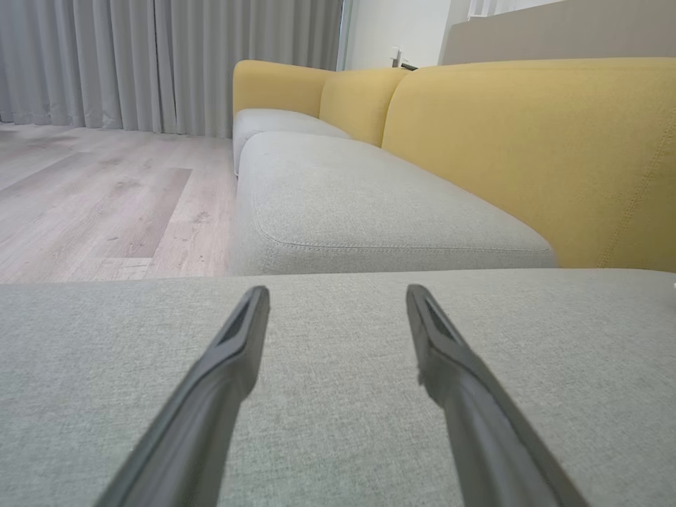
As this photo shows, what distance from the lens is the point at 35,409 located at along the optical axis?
0.151m

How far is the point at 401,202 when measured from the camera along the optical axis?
0.622m

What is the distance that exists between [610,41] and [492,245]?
2.651 ft

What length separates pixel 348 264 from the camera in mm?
494

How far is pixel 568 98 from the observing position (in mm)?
698

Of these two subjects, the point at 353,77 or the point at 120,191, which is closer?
the point at 120,191

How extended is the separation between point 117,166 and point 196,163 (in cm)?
46.1

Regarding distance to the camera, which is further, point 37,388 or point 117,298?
point 117,298

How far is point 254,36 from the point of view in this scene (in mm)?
3038

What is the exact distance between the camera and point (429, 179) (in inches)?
34.44

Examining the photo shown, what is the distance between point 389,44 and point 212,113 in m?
1.769

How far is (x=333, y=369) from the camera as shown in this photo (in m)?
0.197

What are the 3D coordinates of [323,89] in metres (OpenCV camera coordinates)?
(-0.103, -1.167, 2.485)

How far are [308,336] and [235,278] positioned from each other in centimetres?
11.9

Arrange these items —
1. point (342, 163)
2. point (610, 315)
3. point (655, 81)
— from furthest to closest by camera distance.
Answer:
point (342, 163) > point (655, 81) > point (610, 315)

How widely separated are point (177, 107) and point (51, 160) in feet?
4.713

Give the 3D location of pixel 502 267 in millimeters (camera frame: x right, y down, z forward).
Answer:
(270, 23, 565)

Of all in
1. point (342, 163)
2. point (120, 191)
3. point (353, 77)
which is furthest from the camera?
point (353, 77)

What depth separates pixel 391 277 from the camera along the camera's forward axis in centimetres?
34.7

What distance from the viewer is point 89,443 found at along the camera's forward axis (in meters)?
0.139

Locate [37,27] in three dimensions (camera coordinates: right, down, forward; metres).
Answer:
(-2.327, -1.757, 2.580)

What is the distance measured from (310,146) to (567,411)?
1.005 metres

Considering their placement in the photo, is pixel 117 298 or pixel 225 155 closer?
pixel 117 298
